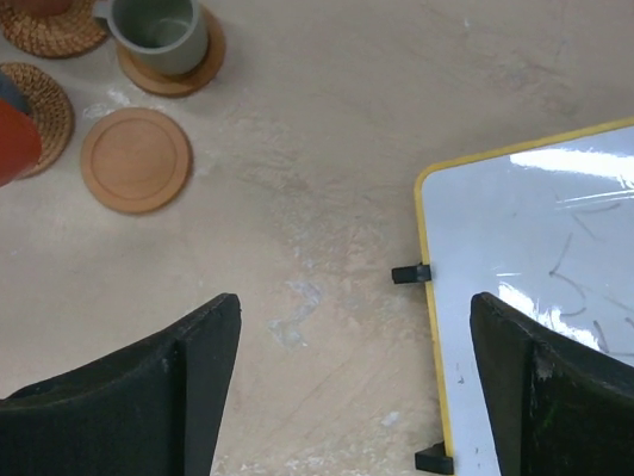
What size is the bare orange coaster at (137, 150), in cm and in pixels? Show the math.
True size ~ 9.1 cm
Edge pixels: (81, 161), (191, 161)
Size in pixels = 191 - 81 = 110 px
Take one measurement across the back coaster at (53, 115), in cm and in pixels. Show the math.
True size ~ 8.8 cm
Edge pixels: (31, 64), (51, 164)
Size in pixels = sqrt((51 - 31)**2 + (164 - 64)**2) = 102 px
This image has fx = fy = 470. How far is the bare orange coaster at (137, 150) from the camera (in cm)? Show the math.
Distance from the camera = focal length * true size / size in pixels = 470 * 9.1 / 110 = 38.9 cm
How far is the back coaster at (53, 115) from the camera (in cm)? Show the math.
Distance from the camera = focal length * true size / size in pixels = 470 * 8.8 / 102 = 40.5 cm
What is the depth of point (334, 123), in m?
0.407
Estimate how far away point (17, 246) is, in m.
0.382
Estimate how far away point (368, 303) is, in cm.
39.5
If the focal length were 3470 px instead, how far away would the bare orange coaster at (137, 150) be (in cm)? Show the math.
Distance from the camera = focal length * true size / size in pixels = 3470 * 9.1 / 110 = 287.1 cm
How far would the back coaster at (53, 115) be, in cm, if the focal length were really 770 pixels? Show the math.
Distance from the camera = focal length * true size / size in pixels = 770 * 8.8 / 102 = 66.4 cm
